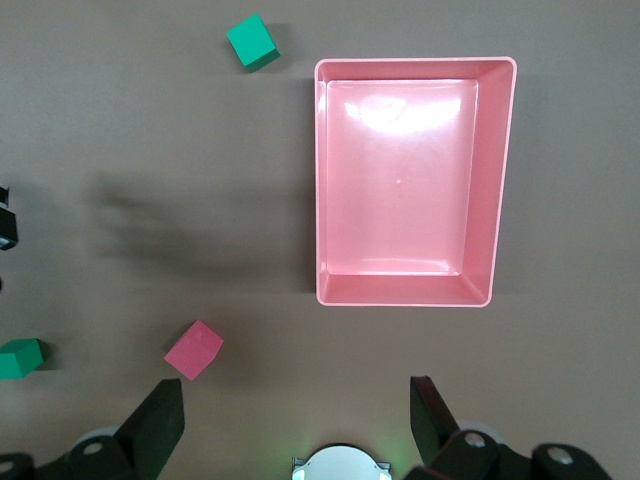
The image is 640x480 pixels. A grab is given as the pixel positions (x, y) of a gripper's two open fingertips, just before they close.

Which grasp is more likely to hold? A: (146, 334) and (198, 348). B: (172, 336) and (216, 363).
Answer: B

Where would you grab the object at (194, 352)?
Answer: [[175, 334], [213, 364]]

